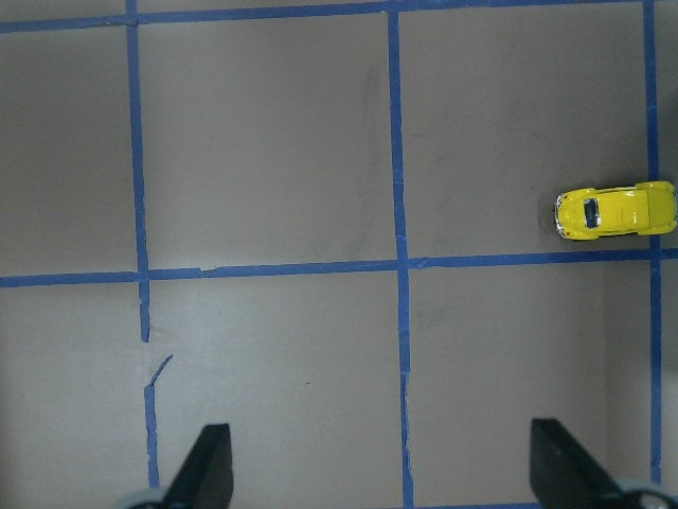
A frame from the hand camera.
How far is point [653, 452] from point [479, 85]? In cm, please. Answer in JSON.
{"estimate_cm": 39.2}
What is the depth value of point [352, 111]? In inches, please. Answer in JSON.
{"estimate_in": 18.1}
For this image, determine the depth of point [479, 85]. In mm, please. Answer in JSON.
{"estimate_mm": 459}
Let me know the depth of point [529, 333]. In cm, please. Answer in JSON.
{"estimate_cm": 46.9}
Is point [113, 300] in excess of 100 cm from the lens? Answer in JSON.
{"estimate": false}
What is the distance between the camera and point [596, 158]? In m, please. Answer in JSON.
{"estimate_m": 0.463}
